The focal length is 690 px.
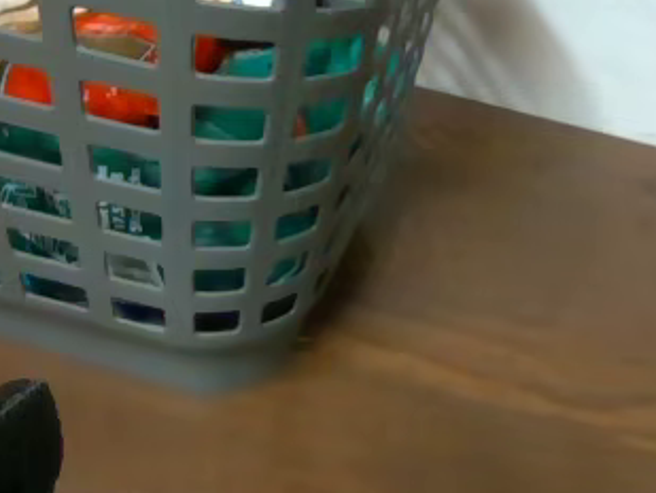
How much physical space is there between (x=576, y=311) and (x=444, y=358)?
0.308 feet

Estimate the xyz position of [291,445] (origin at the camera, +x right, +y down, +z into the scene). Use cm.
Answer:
(-1.3, 8.3, 30.5)

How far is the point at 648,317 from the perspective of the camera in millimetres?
387

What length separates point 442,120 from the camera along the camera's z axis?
22.58 inches

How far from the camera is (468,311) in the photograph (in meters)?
0.38

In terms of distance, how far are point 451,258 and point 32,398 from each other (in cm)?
34.0

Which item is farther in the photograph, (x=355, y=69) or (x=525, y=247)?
(x=525, y=247)

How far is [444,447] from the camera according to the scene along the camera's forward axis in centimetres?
30.7

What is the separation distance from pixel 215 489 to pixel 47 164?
0.14 m

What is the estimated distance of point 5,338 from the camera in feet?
1.11

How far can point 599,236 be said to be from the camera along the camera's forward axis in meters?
0.45

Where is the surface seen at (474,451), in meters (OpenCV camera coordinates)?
(0.066, 0.091, 0.307)

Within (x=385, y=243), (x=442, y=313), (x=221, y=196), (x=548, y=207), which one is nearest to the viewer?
(x=221, y=196)

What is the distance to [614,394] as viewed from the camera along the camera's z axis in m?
0.34

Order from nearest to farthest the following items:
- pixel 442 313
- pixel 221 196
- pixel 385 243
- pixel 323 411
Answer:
pixel 221 196
pixel 323 411
pixel 442 313
pixel 385 243

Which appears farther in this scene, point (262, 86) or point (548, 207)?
point (548, 207)

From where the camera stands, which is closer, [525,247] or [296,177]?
[296,177]

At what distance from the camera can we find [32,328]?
1.063 ft

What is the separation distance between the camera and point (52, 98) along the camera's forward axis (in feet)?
0.78

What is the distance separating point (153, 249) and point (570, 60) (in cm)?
44.1

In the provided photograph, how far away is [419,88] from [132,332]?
40.7 cm

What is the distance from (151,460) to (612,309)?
0.843ft

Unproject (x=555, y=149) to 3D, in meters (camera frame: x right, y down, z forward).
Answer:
(0.190, -0.080, 0.552)
